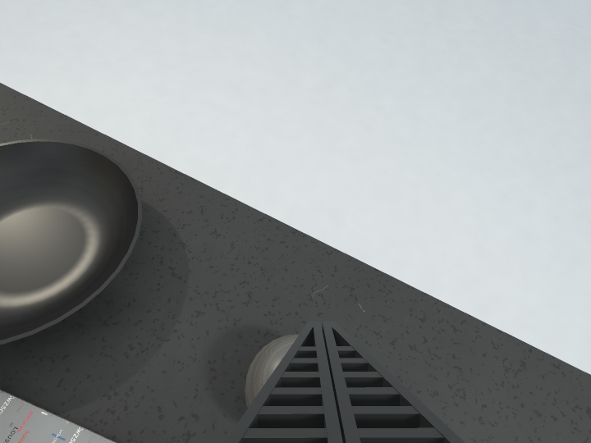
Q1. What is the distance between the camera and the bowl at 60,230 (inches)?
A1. around 12.8 inches

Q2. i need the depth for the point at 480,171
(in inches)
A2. around 59.7 inches

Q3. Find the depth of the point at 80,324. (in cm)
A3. around 28.7 centimeters

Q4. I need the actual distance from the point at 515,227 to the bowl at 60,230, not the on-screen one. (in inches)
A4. around 57.1 inches

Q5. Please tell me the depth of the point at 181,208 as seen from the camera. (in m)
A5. around 0.357 meters

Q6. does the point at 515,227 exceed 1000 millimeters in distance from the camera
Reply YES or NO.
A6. YES

